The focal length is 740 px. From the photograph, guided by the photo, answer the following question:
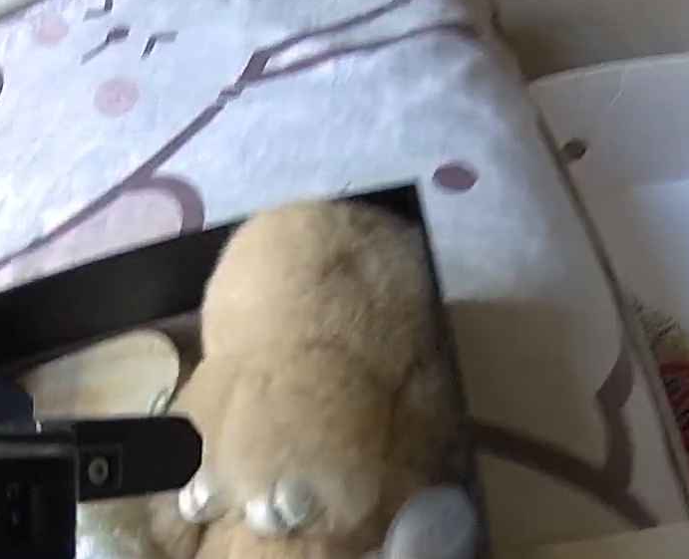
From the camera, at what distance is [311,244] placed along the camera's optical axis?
8.81 inches

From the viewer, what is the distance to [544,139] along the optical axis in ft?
1.25

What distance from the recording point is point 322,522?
0.629 ft

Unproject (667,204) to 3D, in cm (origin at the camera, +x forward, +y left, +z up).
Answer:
(49.8, -22.9, 6.2)

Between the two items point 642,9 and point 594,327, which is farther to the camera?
point 642,9

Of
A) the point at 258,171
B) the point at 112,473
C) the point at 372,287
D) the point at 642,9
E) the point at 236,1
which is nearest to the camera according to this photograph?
the point at 112,473

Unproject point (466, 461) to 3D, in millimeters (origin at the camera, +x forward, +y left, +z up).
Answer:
(198, -34, -50)

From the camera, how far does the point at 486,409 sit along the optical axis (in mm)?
270

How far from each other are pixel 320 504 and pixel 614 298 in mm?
192

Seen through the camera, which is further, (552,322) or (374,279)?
(552,322)

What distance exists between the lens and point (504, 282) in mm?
305

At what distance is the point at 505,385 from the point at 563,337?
0.114 feet

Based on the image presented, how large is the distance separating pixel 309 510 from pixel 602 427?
12.9cm

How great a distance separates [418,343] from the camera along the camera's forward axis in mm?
215

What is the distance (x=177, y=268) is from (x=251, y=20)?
25.2cm

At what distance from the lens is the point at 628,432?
0.866ft

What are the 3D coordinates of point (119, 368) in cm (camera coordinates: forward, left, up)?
(28.2, 8.9, -3.3)

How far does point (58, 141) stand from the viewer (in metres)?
0.43

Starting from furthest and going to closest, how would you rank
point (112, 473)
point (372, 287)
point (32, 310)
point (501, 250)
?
1. point (501, 250)
2. point (32, 310)
3. point (372, 287)
4. point (112, 473)

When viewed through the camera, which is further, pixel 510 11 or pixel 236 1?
pixel 510 11

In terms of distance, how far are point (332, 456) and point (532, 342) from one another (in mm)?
125

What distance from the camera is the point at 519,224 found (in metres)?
0.32

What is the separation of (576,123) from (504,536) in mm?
324
